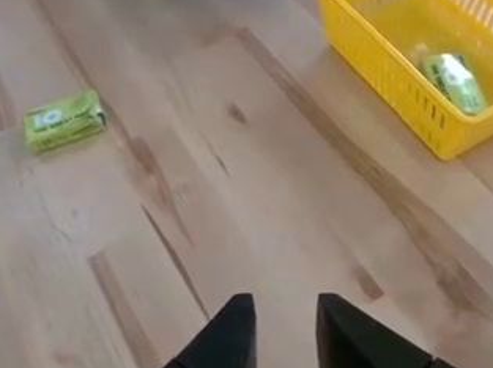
Prompt: What does the small green box at column 63, row 121 measure across? (Unit: cm)
Response: It's about 2.8 cm across.

Prompt: Calculate the distance from the small green box at column 63, row 121 to the yellow basket at column 479, row 7. (Unit: cm)
Response: Close to 28.5 cm.

Prompt: What size is the small green box at column 63, row 121 along its longest edge? (Unit: cm)
Response: It's about 5.4 cm long.

